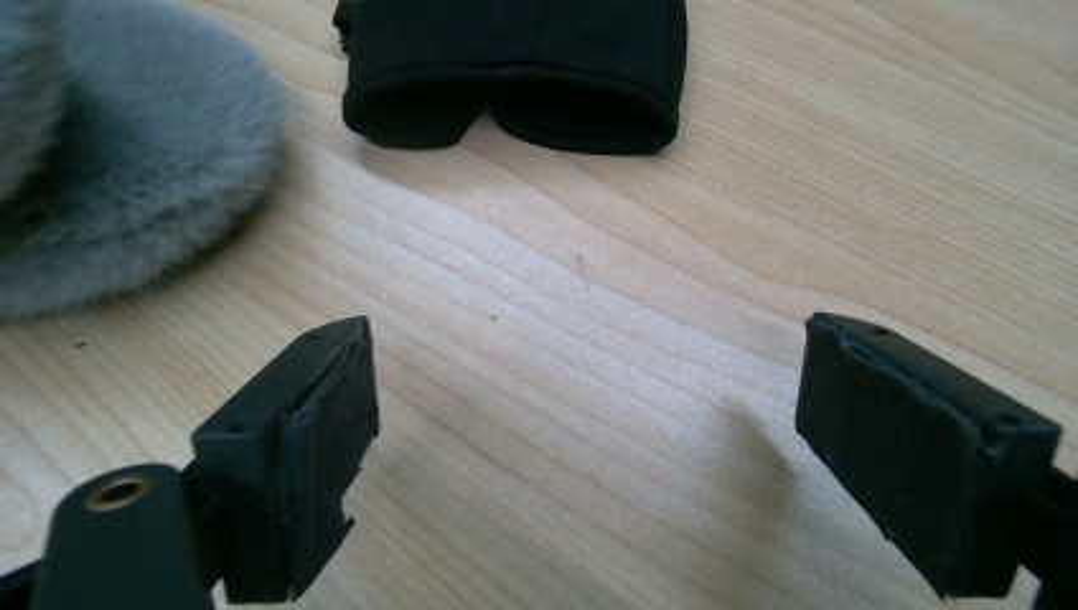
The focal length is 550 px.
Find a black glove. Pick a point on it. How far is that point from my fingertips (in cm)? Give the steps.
Where the fingertips would meet: at (581, 336), depth ≈ 11.2 cm
Black glove: at (522, 69), depth ≈ 12.4 cm
Ahead = object depth - fingertip depth = 12.4 - 11.2 = 1.2 cm
Right of the fingertips ≈ -1.2 cm
Down from the fingertips ≈ -5.9 cm
Straight-line distance = sqrt(ahead^2 + right^2 + down^2) = sqrt(1.2^2 + (-1.2)^2 + (-5.9)^2) = 6.1 cm
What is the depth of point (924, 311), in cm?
12.3
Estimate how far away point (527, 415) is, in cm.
11.1
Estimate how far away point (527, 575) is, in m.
0.098
